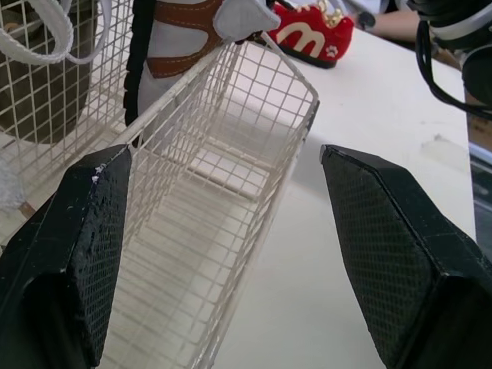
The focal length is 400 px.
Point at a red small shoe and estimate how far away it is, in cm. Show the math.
Position in the image: (314, 36)
Endpoints: (299, 58), (321, 0)
Size in the image = √((321 - 299)² + (58 - 0)²) = 62 px
Real size ≈ 8.2 cm
Distance from the camera = focal length × real size / size in the image = 400 × 8.2 / 62 = 52.9 cm
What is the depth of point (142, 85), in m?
0.211
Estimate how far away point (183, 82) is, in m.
0.168
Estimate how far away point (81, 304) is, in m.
0.062
